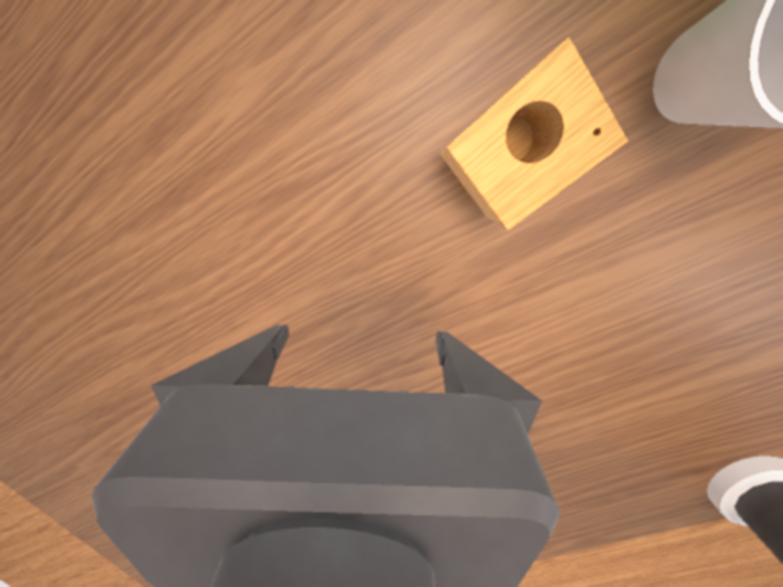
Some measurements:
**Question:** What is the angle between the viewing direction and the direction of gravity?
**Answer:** 22 degrees.

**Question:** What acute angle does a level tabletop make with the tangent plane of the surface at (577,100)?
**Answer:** 0 degrees.

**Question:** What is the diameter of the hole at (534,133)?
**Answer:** 33 millimetres.

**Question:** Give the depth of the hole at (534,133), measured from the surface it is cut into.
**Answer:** 53 millimetres.

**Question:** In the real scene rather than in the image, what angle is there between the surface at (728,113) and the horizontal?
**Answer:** 80 degrees.

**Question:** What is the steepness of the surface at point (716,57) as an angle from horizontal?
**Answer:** 81 degrees.

